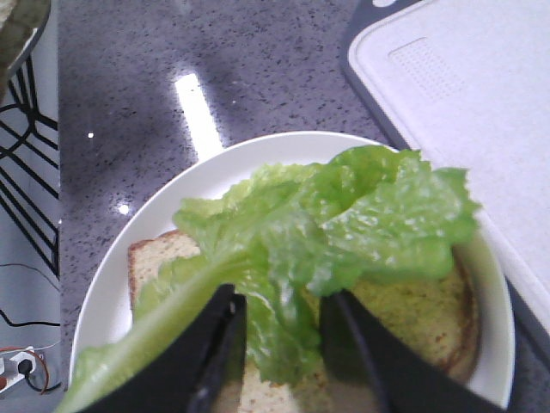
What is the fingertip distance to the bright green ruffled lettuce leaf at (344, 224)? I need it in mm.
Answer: The fingertips are 31 millimeters from the bright green ruffled lettuce leaf at (344, 224).
